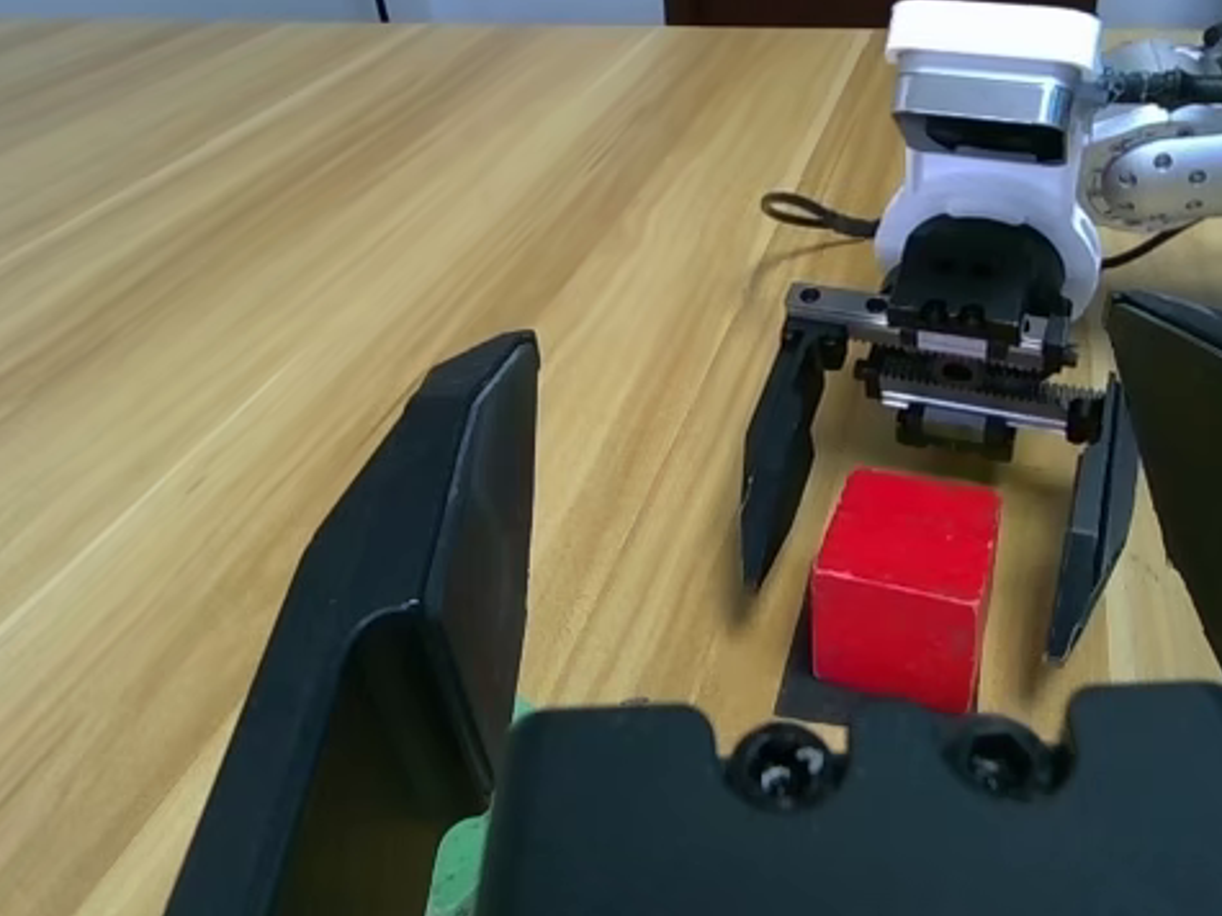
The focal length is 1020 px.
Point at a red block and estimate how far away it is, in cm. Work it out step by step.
Position in the image: (901, 569)
Edge pixels: (813, 577), (986, 602)
Size in pixels = sqrt((986 - 813)**2 + (602 - 577)**2) = 175 px
True size ~ 4.0 cm
Depth = focal length * true size / size in pixels = 1020 * 4.0 / 175 = 23.3 cm
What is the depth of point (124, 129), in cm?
62.2
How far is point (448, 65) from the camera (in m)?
0.697
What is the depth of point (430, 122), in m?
0.608
